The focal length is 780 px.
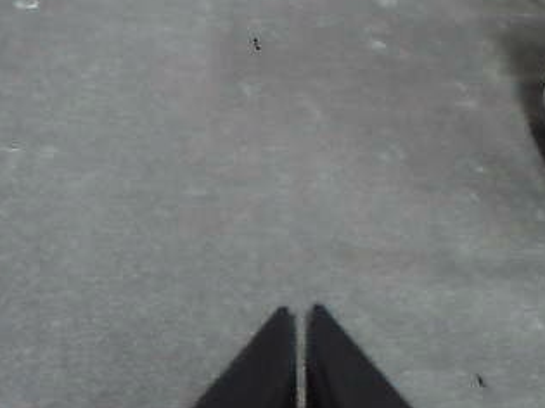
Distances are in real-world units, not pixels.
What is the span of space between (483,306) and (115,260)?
14.5 cm

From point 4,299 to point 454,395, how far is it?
6.39 inches

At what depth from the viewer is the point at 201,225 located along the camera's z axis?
332 millimetres

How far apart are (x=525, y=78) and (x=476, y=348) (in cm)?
23.4

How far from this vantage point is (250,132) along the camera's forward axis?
1.292ft

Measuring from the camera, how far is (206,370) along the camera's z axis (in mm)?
273

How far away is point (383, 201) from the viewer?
35.7 cm

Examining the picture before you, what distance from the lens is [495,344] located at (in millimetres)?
293

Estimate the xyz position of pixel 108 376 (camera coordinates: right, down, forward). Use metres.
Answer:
(-0.054, 0.056, 0.268)

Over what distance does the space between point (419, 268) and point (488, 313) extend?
0.03 meters

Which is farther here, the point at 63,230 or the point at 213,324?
the point at 63,230

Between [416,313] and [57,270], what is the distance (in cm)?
13.7

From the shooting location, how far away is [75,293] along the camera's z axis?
296mm

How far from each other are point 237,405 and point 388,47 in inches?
16.50

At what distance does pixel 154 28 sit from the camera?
47.8cm

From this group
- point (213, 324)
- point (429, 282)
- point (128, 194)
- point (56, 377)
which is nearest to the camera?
point (56, 377)

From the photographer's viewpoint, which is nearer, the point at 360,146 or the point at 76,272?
the point at 76,272

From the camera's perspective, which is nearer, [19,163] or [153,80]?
[19,163]

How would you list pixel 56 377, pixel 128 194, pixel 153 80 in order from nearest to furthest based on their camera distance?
pixel 56 377 → pixel 128 194 → pixel 153 80

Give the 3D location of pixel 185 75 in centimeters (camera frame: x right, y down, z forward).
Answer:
(-4.8, -7.2, 43.3)

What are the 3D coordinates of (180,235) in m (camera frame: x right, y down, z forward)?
(-0.038, 0.013, 0.326)

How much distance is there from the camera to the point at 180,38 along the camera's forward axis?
46.8 cm

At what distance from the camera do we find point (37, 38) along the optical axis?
0.45 meters
